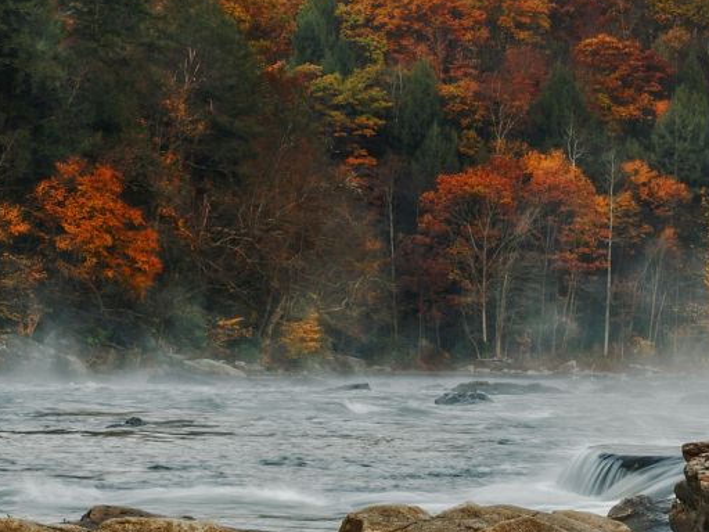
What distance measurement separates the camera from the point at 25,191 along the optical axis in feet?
204

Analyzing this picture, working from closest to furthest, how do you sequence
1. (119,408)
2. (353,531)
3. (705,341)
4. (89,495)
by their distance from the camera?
(353,531), (89,495), (119,408), (705,341)

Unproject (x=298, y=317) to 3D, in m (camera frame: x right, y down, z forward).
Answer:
(-2.69, 2.51, 72.44)

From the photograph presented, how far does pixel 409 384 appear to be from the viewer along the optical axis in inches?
2253

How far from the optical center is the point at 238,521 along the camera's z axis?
15.2 metres

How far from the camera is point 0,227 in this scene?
186 feet

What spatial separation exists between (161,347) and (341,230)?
1423cm

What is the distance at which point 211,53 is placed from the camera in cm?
7287

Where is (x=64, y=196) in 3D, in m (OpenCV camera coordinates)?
(-11.79, -2.92, 61.21)

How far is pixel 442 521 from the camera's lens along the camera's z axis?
27.2 ft

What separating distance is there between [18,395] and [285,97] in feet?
134

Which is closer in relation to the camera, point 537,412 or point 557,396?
point 537,412

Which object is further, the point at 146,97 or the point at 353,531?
the point at 146,97

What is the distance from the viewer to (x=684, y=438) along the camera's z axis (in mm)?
24793

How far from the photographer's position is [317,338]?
2833 inches

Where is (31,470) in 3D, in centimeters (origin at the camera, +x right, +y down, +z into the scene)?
(-407, 257, 1928)

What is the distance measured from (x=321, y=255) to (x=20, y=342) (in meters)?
20.3

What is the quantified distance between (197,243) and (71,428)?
41.3 metres

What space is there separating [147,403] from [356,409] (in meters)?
5.26

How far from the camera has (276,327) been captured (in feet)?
234

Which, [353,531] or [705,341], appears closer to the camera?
[353,531]

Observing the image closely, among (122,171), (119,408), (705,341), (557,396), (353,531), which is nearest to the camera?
(353,531)

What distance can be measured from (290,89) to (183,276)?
15.1 metres
